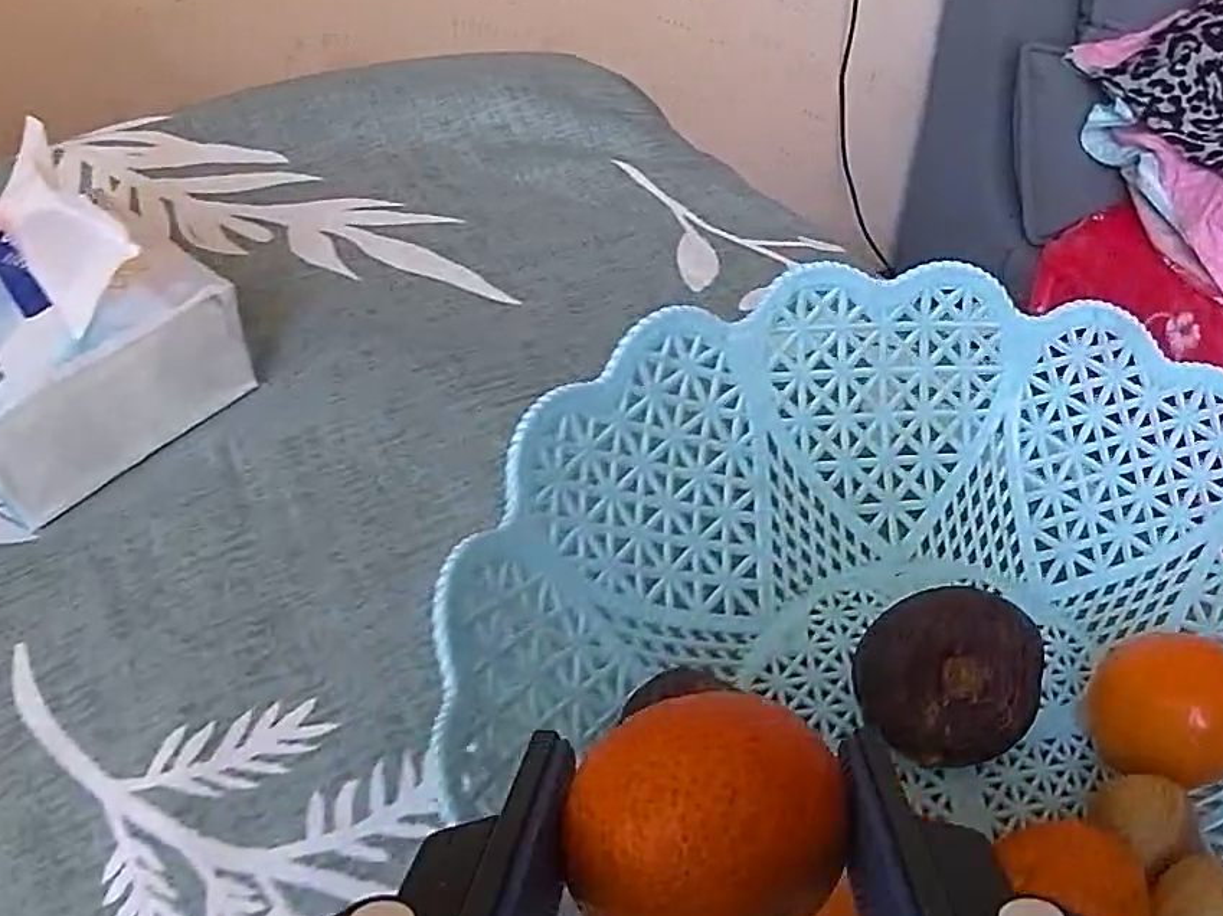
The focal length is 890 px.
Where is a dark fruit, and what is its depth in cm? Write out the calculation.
Pixel: (950, 666)
Edges: (948, 588), (948, 766)
Size in pixels = 766 − 588 = 178 px
True size ≈ 3.9 cm
Distance from the camera = focal length × true size / size in pixels = 890 × 3.9 / 178 = 19.5 cm
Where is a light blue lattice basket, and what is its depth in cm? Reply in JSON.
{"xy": [726, 503], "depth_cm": 22.1}
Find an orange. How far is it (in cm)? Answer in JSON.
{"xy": [702, 814], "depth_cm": 9.8}
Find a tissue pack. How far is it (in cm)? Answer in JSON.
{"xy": [78, 346], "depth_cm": 19.8}
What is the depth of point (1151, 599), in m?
0.21
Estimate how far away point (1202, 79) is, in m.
1.07
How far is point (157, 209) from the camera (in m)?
0.32
